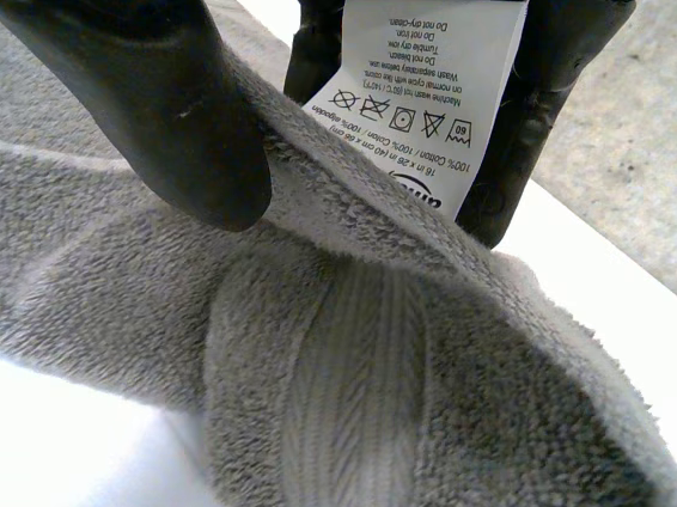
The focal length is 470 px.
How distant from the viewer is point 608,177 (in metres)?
0.542

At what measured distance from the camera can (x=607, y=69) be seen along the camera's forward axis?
0.519m

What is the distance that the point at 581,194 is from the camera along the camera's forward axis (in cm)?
56.3

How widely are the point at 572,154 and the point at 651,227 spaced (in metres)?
0.119

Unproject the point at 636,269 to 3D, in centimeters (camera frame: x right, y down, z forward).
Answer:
(33.3, 1.8, 52.7)

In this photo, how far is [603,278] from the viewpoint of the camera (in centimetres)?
47.7

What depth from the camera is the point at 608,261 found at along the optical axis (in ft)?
1.672

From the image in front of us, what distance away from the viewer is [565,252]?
47.8cm

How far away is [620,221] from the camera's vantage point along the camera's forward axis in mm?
544

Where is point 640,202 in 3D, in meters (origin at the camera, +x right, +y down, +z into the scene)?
(0.340, -0.057, 0.528)

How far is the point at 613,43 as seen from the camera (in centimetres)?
51.0

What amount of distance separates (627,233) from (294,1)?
558mm

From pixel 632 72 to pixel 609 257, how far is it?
0.203 metres

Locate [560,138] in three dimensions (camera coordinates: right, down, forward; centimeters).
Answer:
(26.7, -13.9, 56.4)

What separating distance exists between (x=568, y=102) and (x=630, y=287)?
224mm

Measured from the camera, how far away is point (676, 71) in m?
0.483

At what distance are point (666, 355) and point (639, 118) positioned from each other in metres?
0.258
